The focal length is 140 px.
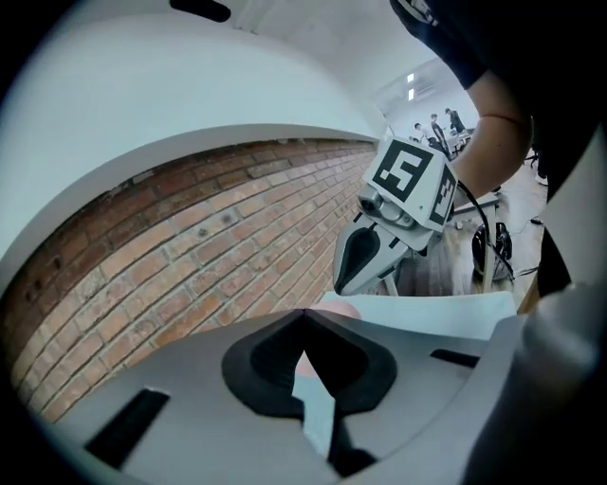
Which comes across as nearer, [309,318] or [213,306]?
[309,318]

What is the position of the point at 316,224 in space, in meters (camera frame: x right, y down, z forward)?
(0.060, -0.072, 0.722)

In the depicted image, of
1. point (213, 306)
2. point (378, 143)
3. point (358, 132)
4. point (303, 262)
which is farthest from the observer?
point (378, 143)

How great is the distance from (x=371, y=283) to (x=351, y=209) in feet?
3.033

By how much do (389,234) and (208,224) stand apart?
0.472 metres

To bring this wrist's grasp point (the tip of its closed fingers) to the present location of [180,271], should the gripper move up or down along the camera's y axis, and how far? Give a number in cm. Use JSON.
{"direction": "down", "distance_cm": 4.1}

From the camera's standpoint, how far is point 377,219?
0.545ft

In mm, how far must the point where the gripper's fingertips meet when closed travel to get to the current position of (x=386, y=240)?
111

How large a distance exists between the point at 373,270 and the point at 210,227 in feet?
1.492

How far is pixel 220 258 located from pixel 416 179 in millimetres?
484

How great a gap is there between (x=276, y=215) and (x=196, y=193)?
0.304 metres

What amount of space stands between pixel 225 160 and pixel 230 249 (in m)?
0.342

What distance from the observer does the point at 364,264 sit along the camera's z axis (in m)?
0.163

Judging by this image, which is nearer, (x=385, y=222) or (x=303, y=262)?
(x=385, y=222)

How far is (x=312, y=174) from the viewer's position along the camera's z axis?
790mm

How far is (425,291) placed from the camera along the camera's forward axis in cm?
108.2

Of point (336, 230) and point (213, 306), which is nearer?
point (213, 306)

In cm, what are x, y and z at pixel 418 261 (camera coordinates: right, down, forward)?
(138.1, 28.9, 145.1)

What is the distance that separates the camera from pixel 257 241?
0.499 metres

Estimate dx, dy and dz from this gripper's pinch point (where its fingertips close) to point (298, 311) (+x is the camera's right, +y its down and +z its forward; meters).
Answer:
(-0.013, 0.003, -0.006)

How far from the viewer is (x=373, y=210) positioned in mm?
163

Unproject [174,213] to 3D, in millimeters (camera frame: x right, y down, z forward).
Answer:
(-385, -73, 338)

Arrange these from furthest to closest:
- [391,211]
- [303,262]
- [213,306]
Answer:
1. [303,262]
2. [213,306]
3. [391,211]

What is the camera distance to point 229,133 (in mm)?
383

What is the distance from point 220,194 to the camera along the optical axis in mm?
441

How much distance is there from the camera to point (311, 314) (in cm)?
9.8

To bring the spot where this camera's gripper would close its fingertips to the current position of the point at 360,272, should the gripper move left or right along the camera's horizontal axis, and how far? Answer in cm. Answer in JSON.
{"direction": "right", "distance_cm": 6.0}
